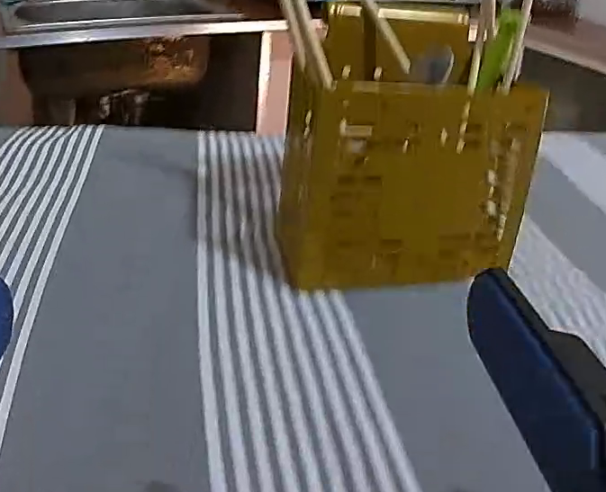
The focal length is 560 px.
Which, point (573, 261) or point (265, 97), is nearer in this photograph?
point (573, 261)

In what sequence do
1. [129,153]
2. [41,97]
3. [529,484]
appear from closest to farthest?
[529,484]
[129,153]
[41,97]

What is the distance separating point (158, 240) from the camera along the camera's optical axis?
0.36 metres

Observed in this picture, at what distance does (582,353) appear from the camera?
0.09 meters

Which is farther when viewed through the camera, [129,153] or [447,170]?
[129,153]

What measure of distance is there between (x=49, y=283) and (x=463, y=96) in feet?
0.86

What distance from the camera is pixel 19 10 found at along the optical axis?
3.529ft

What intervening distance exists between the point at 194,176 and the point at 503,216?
0.789 feet

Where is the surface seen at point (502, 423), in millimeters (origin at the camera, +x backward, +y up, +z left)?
(-257, -92, -100)

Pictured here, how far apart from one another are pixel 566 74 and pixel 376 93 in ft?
4.89

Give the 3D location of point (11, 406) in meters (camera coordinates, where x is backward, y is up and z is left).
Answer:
(-0.229, -0.082, 0.131)

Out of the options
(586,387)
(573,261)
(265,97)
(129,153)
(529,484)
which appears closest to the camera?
(586,387)

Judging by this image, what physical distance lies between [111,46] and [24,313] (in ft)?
2.97

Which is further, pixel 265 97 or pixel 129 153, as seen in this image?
pixel 265 97

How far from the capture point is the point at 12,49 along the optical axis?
0.89 meters

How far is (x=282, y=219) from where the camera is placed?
1.227ft

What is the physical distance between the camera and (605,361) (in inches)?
11.54

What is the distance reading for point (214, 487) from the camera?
21.7 centimetres

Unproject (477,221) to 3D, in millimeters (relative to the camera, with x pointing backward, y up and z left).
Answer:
(-341, 12, -110)

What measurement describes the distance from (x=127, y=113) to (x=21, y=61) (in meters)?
0.39

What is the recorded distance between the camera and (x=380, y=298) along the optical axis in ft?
1.11

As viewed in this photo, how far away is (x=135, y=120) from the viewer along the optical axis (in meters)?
1.34

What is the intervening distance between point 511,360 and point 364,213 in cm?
22.6
